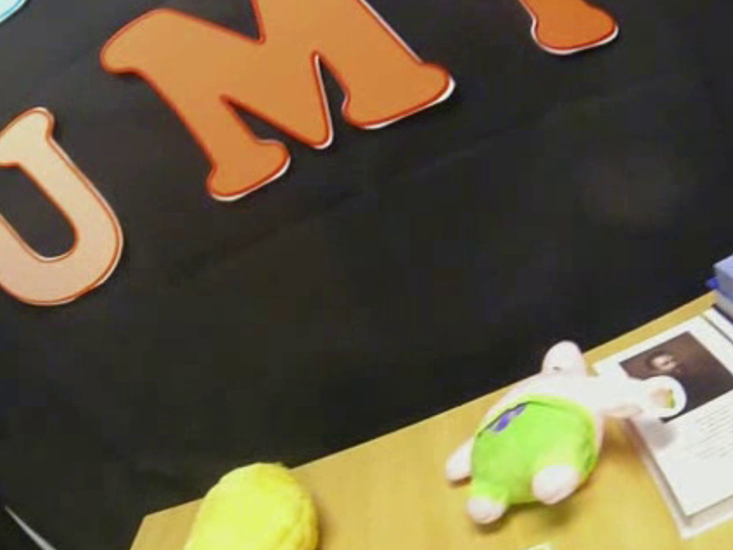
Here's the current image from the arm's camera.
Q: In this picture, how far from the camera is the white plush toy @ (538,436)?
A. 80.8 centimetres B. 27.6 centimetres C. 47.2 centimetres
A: C
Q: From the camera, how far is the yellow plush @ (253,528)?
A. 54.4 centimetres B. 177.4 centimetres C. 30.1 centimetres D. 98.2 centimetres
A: A
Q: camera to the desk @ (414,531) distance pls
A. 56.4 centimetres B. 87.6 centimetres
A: A
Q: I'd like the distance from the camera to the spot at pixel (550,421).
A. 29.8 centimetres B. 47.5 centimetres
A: B
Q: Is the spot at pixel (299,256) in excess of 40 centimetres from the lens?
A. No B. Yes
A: B
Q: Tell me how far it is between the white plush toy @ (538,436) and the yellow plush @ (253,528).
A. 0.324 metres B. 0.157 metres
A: A
